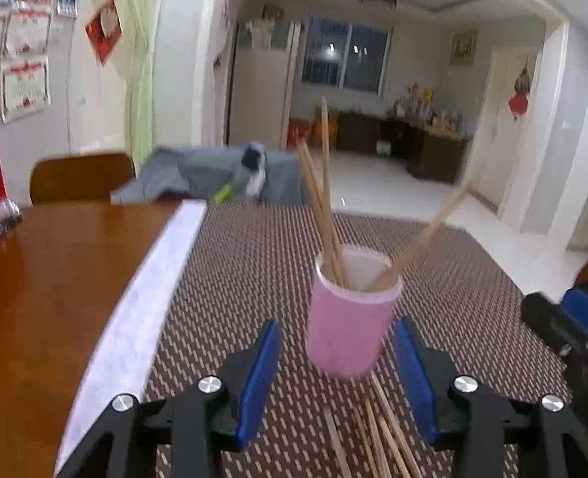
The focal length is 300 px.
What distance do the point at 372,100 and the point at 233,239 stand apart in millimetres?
4549

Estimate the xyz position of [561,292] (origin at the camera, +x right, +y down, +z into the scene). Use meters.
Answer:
(1.953, 0.384, 1.564)

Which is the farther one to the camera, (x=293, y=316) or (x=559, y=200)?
(x=559, y=200)

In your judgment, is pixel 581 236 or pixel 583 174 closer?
pixel 583 174

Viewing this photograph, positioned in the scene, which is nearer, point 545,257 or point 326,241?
point 326,241

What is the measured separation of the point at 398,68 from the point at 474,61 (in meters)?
1.279

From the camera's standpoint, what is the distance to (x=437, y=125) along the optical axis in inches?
130.02

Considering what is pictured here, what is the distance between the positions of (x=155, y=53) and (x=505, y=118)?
360.9cm

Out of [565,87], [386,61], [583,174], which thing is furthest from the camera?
[386,61]

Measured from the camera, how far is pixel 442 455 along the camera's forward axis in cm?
19.8

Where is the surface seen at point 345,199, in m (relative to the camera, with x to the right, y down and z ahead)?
(0.454, -0.356, 2.645)

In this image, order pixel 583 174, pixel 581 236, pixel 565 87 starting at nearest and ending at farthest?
1. pixel 565 87
2. pixel 583 174
3. pixel 581 236

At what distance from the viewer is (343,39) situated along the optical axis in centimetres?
385.2

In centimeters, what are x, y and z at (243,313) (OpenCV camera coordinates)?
(-6.3, 8.9, 35.8)

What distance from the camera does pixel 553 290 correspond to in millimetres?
1577

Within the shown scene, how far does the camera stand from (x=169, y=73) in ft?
6.098

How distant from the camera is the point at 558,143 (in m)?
1.994

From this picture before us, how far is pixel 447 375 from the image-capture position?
0.254ft

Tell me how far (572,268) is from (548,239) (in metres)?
0.607

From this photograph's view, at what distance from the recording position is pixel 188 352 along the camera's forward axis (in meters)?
0.294

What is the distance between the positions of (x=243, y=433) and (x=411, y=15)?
523.0 cm

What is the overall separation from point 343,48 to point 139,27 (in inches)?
132.71

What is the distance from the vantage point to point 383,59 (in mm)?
3967
